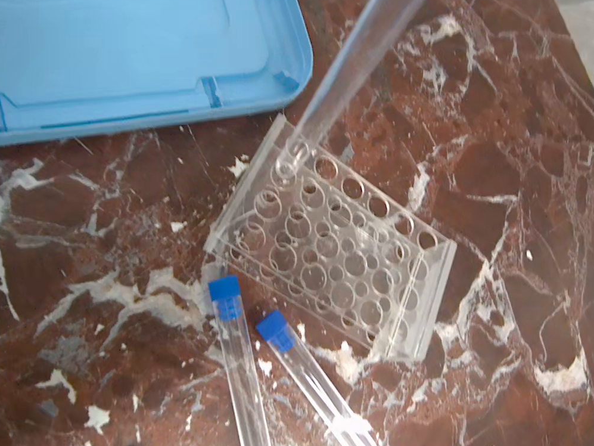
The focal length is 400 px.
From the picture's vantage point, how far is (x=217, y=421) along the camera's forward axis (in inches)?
8.12

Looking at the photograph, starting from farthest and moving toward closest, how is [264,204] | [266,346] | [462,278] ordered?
1. [462,278]
2. [264,204]
3. [266,346]

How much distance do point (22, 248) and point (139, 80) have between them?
0.333ft

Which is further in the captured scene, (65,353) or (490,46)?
(490,46)

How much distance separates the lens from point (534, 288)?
309 mm

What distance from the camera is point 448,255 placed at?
0.239 meters

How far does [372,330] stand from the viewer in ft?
0.811

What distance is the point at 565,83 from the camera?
396 millimetres

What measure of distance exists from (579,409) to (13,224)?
0.393 m

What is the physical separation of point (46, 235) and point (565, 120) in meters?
0.435

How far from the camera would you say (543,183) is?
345mm

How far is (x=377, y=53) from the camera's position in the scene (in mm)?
156

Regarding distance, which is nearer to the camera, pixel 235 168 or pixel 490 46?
pixel 235 168

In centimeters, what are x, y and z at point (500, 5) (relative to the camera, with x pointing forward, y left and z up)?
(39.0, -19.9, 19.7)

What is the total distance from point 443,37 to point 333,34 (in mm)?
110

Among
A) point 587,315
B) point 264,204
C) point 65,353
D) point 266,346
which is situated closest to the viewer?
point 65,353

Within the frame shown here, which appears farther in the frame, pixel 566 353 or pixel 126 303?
pixel 566 353

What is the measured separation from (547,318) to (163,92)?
0.318 metres

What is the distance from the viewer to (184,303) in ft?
0.713

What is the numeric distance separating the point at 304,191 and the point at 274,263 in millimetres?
49

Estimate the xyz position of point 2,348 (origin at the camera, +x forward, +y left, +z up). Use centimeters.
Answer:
(18.7, 13.0, -5.3)

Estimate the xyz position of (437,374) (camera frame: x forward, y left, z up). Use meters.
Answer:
(0.257, -0.095, -0.096)

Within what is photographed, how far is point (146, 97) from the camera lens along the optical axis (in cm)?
23.5
